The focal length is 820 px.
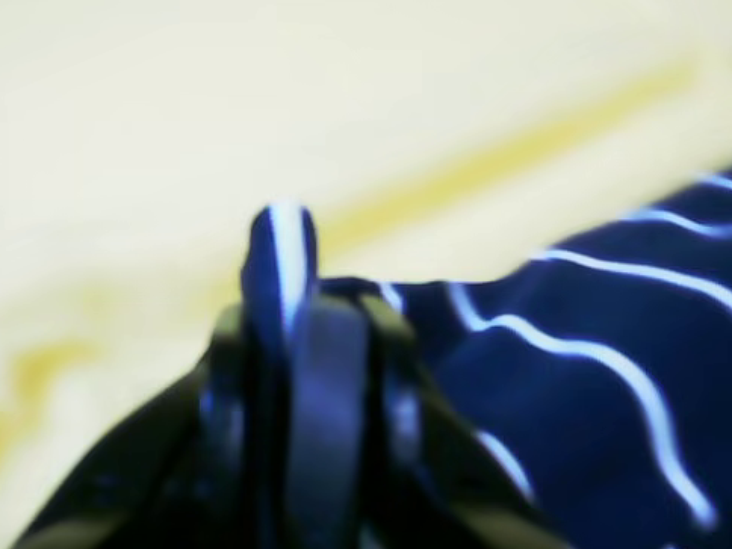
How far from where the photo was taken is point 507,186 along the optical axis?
0.778 ft

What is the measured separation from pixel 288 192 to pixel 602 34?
0.123 m

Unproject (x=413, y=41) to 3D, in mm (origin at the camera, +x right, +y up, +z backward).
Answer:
(13, 68, -259)

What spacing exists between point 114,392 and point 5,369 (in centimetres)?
2.5

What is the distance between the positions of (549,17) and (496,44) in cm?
2.4

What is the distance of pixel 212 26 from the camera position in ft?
0.802

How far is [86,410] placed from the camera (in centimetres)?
17.5

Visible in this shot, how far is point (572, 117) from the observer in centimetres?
25.7

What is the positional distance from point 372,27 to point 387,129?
3.8 cm

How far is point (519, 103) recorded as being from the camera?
0.255 meters

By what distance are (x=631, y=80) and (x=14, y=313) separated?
0.638ft

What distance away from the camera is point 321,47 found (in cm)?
25.0

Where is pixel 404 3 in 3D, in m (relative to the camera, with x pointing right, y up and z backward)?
(0.011, 0.081, -0.266)

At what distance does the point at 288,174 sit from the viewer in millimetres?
222

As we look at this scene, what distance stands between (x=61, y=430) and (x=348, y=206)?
9.4 centimetres

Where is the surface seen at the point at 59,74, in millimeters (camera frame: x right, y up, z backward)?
(-83, 53, -223)

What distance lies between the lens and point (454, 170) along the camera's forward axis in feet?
0.776

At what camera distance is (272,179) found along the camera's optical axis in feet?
0.724
